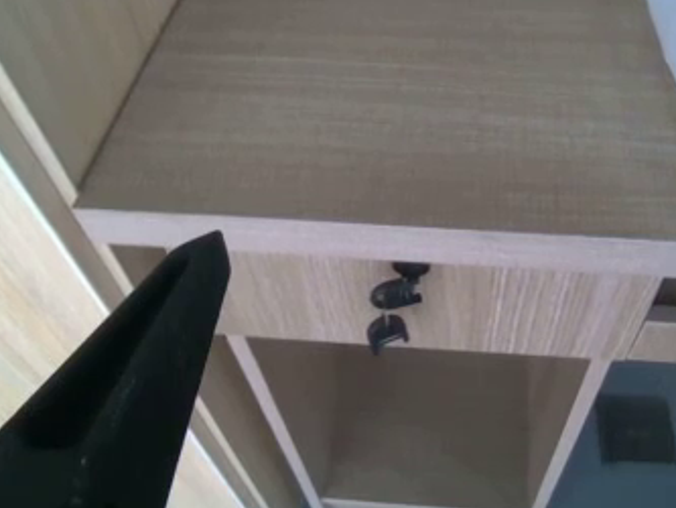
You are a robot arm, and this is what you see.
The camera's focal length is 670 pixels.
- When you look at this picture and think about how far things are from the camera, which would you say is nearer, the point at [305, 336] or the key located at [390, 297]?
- the key located at [390, 297]
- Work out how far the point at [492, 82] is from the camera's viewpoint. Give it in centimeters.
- ~37.3 centimeters
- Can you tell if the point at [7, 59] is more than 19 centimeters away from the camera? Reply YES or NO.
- YES
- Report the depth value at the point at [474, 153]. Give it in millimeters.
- ~340 millimeters
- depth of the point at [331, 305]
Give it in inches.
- ~15.4 inches
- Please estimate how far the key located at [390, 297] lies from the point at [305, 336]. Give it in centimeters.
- ~9.6 centimeters
